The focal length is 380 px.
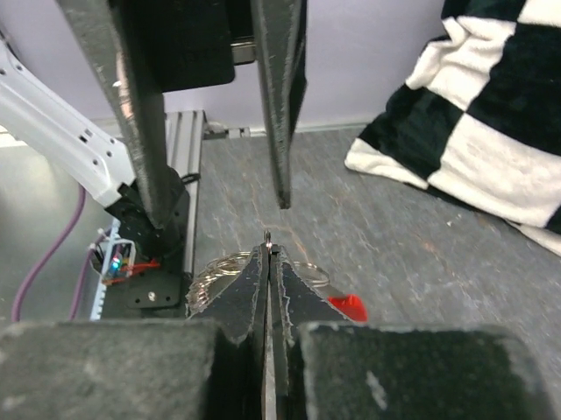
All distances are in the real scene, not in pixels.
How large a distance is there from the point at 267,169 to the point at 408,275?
0.920 feet

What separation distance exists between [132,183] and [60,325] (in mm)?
424

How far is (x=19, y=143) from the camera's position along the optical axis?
0.700 meters

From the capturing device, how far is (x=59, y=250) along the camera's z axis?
1.804ft

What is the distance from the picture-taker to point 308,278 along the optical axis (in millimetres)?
510

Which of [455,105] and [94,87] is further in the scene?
[94,87]

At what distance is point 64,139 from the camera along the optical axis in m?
0.389

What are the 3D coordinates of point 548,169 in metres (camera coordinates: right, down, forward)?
(0.333, -0.051, 0.473)

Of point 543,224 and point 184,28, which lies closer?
point 184,28

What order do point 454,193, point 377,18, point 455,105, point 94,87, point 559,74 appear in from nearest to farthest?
point 559,74 → point 455,105 → point 454,193 → point 377,18 → point 94,87

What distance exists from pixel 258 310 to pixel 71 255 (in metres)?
0.550

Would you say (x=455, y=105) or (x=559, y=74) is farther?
(x=455, y=105)

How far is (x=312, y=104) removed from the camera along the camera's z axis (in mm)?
748

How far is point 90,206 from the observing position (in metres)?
0.600

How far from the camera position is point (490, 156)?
0.507 meters

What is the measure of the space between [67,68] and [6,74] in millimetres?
341

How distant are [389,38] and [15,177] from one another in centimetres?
69.2

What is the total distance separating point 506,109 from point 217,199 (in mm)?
419

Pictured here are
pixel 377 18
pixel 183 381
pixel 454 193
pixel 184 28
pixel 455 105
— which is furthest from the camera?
pixel 377 18

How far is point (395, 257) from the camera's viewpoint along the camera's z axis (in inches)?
20.79

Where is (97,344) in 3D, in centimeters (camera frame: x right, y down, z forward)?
(-1.6, 1.2, 3.3)

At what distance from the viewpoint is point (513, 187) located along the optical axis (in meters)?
0.507

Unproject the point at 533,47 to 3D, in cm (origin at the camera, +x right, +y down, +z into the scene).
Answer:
(29.2, -18.8, 43.9)
